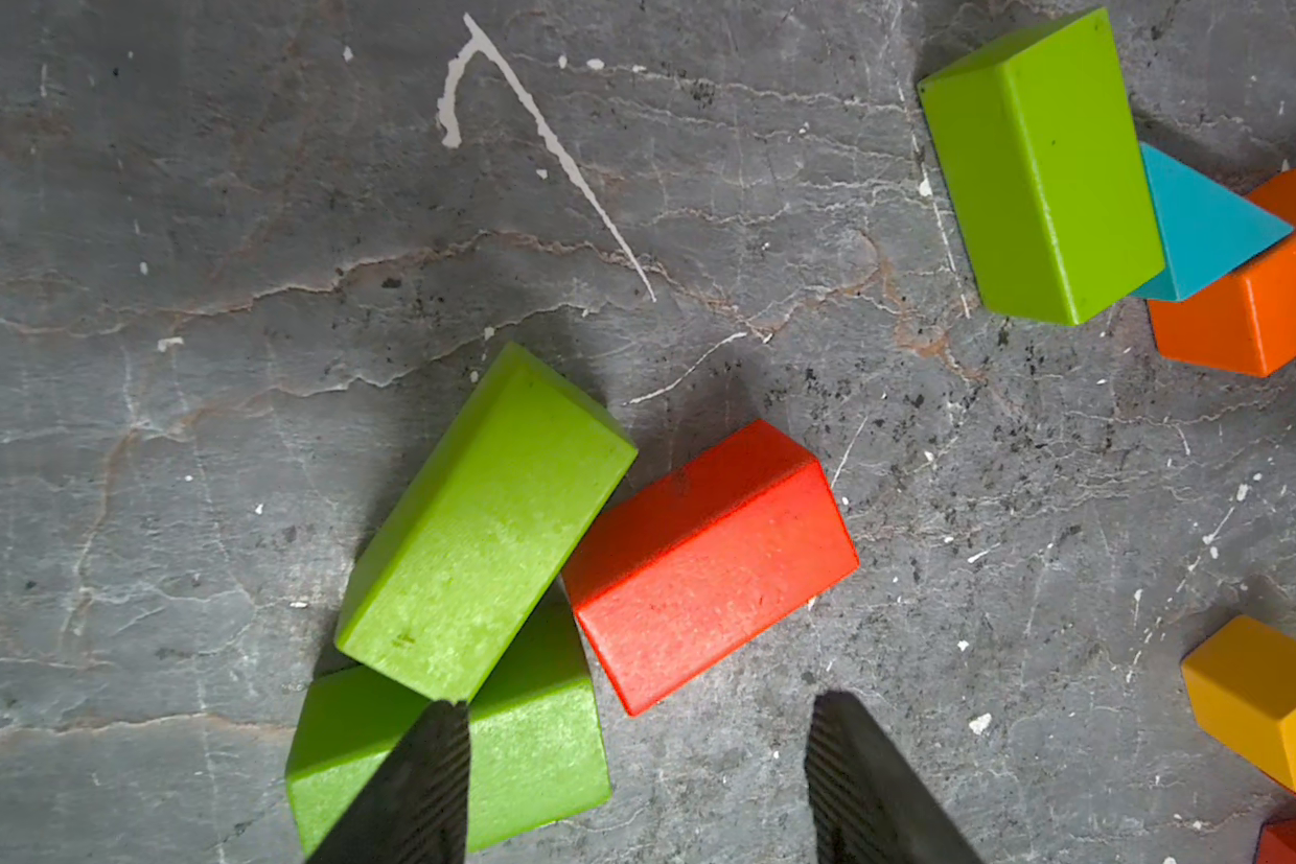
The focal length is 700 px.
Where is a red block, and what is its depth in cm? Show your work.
Location: (721, 547)
Endpoints: (585, 636), (827, 483)
Size in the image = √((827 − 585)² + (636 − 483)²) = 286 px
Actual size ≈ 5.9 cm
Depth = focal length × actual size / size in the image = 700 × 5.9 / 286 = 14.4 cm
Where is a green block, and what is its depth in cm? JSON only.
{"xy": [1028, 108], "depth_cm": 14.9}
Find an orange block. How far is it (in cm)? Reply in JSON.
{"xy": [1258, 317], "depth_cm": 17.7}
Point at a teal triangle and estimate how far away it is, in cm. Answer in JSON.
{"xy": [1217, 230], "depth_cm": 16.8}
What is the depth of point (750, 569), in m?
0.150
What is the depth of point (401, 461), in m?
0.157
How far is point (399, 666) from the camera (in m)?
0.133
